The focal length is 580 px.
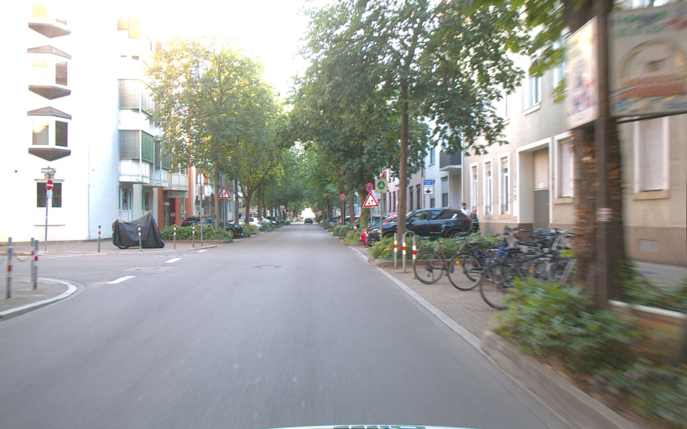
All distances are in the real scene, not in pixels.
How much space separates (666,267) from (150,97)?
103ft

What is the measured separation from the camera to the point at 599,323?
5.00m

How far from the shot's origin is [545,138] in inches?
833

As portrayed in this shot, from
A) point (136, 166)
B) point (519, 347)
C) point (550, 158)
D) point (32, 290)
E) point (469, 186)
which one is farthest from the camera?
point (136, 166)

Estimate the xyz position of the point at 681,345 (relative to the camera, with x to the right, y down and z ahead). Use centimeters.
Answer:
(243, 94, 423)

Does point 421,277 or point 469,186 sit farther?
point 469,186

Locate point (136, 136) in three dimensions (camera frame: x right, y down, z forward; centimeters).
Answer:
(-1254, -417, 3406)

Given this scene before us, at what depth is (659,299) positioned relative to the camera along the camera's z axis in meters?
5.38

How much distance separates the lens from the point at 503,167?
1036 inches

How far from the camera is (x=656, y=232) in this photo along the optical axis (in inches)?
566

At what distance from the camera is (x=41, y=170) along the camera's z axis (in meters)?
27.9

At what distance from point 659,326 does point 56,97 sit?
29.6m

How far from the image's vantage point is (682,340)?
14.2ft

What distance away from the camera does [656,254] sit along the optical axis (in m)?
14.4

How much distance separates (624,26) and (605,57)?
32 centimetres

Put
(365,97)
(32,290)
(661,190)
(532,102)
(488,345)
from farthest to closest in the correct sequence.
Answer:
(532,102), (365,97), (661,190), (32,290), (488,345)

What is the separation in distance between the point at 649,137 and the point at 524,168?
8.98 m

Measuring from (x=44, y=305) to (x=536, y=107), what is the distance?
18031 millimetres

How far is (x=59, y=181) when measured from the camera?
28.5m

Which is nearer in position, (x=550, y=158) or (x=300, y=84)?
(x=300, y=84)

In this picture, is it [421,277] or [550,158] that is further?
[550,158]

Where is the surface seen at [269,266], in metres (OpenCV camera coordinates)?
(-2.30, 1.53, 16.80)

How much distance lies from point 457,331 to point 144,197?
1393 inches
